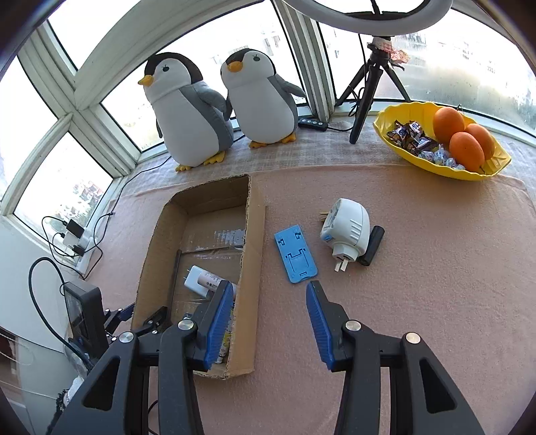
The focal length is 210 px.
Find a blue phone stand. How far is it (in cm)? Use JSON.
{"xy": [294, 255], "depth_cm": 26.8}
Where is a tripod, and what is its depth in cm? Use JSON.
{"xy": [367, 86], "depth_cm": 26.1}
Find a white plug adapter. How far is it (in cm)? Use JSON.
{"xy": [347, 230], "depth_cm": 21.0}
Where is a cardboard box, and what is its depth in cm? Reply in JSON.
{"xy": [250, 241], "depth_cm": 24.1}
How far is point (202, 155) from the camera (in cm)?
44.6
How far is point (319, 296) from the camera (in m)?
0.10
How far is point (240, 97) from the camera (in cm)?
33.2
